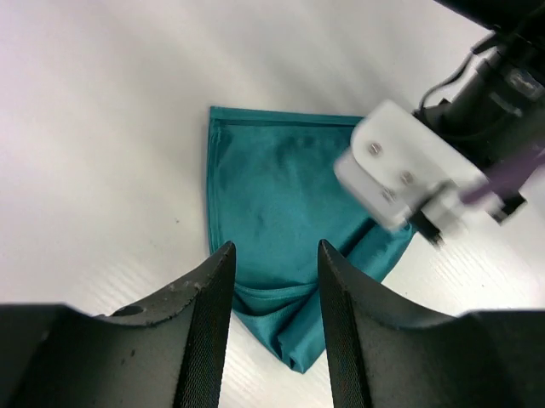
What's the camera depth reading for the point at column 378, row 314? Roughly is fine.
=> 7 cm
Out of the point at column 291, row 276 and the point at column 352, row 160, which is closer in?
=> The point at column 352, row 160
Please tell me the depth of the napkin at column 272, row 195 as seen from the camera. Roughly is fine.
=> 27 cm
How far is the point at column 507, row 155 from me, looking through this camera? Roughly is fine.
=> 19 cm
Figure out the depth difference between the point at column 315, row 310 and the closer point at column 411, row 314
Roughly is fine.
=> 20 cm
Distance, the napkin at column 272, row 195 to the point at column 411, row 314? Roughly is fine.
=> 21 cm
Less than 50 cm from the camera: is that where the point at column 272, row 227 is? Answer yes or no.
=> Yes
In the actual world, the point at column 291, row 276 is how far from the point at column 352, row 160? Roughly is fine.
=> 15 cm
